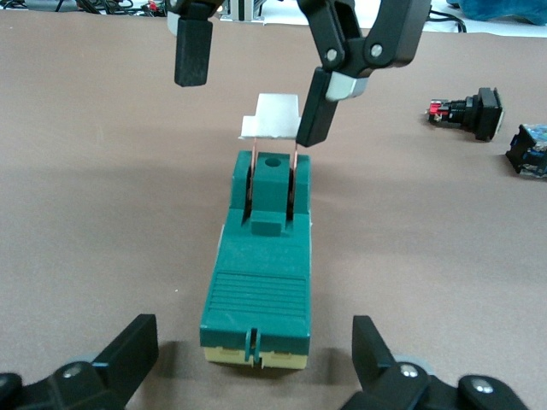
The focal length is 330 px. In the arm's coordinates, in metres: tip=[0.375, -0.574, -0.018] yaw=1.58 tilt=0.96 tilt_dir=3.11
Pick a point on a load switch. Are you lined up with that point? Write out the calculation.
Load switch: at (261, 278)
Spot straight below the gripper: (255, 333)
Error right in the picture ≈ 0.002 m
Error up in the picture ≈ 0.004 m
Picture right, in the arm's axes = (cos(yaw), sin(yaw)) = (cos(1.58), sin(1.58)) = (-0.009, 1.000)
Picture up, in the arm's axes = (-sin(yaw), cos(yaw)) = (-1.000, -0.009)
Move = error right × picture right + error up × picture up = 0.002 × (-0.009, 1.000) + 0.004 × (-1.000, -0.009) = (-0.004, 0.002) m
Target = tip + move = (0.375, -0.574) + (-0.004, 0.002) = (0.371, -0.572) m
Distance to move = √((-0.004)² + 0.002²) = 0.004 m
Lined up (within 0.02 m)? 0.004 < 0.02, so yes
